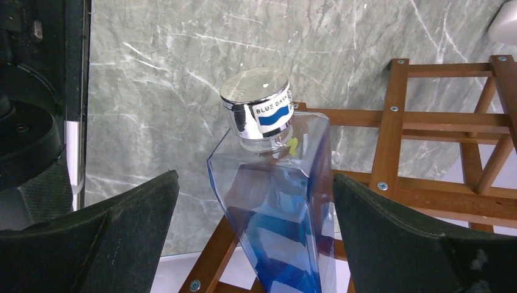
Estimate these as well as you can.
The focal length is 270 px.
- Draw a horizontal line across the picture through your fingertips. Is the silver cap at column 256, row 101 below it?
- No.
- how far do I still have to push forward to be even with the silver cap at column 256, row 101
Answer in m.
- Around 0.007 m.
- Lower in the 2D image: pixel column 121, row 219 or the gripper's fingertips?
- Pixel column 121, row 219.
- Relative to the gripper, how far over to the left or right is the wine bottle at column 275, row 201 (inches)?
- Right 0.5 in.
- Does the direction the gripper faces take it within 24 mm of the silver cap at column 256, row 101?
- No.
